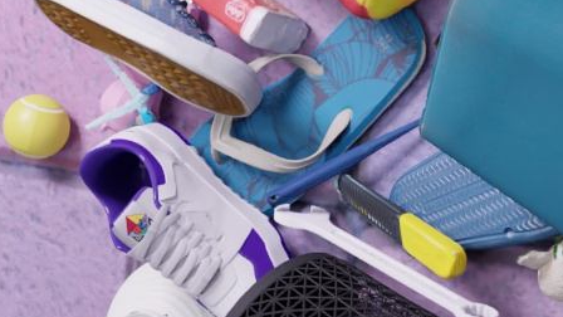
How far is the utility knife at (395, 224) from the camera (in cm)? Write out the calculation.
Edge pixels: (335, 179), (464, 271)
Actual size across the line of sight ≈ 13.1 cm
Apparent size = √((464 − 335)² + (271 − 179)²) = 158 px
Focal length ≈ 1150 px
Depth = focal length × actual size / apparent size = 1150 × 13.1 / 158 = 95.3 cm
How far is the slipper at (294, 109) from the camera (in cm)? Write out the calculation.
Edge pixels: (218, 176), (422, 24)
Actual size across the line of sight ≈ 22.7 cm
Apparent size = √((422 − 218)² + (176 − 24)²) = 254 px
Depth = focal length × actual size / apparent size = 1150 × 22.7 / 254 = 102.8 cm
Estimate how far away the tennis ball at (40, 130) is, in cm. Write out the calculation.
Edge pixels: (2, 126), (70, 126)
Actual size across the line of sight ≈ 6.9 cm
Apparent size = 70 − 2 = 68 px
Depth = focal length × actual size / apparent size = 1150 × 6.9 / 68 = 116.7 cm
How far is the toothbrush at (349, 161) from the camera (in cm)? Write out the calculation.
Edge pixels: (267, 206), (413, 120)
Actual size across the line of sight ≈ 14.5 cm
Apparent size = √((413 − 267)² + (206 − 120)²) = 169 px
Depth = focal length × actual size / apparent size = 1150 × 14.5 / 169 = 98.7 cm
